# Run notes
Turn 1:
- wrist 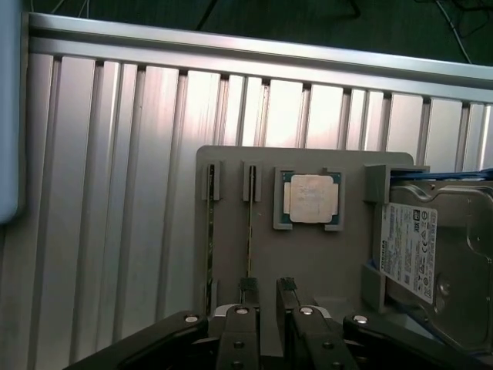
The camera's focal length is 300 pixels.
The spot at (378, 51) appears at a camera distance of 111 centimetres.
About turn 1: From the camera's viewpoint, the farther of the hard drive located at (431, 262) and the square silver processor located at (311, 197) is the square silver processor.
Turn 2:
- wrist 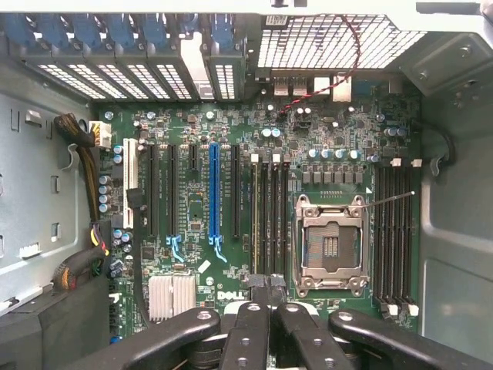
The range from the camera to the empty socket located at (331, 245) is 30 centimetres.
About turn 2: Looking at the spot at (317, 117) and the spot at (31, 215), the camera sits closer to the spot at (31, 215).
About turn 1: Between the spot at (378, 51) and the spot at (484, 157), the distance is 98 centimetres.
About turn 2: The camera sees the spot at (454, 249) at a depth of 26 centimetres.
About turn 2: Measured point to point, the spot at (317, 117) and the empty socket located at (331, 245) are 13 centimetres apart.
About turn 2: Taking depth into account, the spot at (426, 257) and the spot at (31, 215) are 35 centimetres apart.
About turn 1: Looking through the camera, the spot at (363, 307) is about 29 centimetres away.
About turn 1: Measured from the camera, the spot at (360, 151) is 29 centimetres away.
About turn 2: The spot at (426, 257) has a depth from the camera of 30 centimetres.
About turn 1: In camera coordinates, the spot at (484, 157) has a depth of 30 centimetres.
